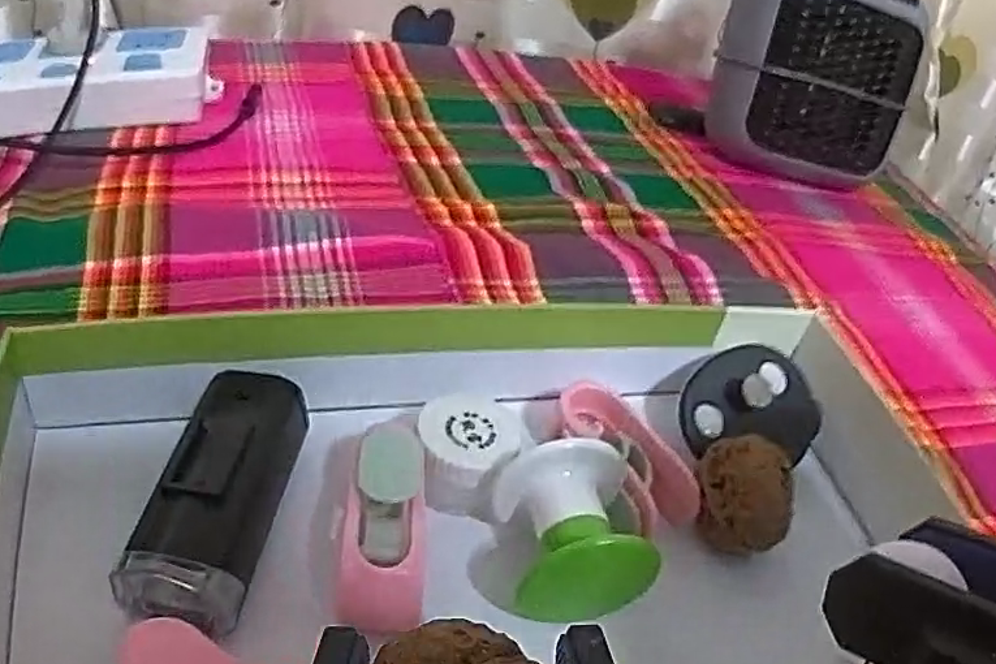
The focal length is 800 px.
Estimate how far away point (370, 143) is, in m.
0.34
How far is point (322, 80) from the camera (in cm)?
39.1
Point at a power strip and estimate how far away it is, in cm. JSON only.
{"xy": [57, 73], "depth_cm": 30.7}
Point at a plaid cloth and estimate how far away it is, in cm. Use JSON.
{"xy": [397, 186], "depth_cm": 31.9}
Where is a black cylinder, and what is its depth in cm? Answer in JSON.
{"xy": [214, 500], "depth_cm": 16.6}
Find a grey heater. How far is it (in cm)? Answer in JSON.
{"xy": [827, 63], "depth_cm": 35.0}
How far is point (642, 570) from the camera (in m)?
0.17
